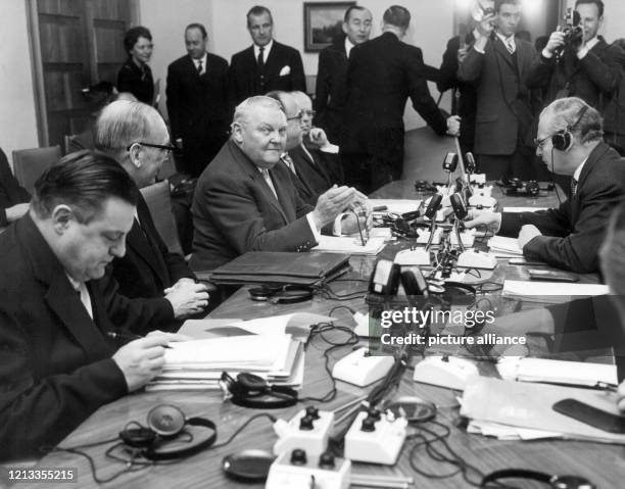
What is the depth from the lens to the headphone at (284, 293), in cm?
241.6
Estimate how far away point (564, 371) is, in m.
1.685
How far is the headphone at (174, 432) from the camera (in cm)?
140.9
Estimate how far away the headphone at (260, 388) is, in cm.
160.1
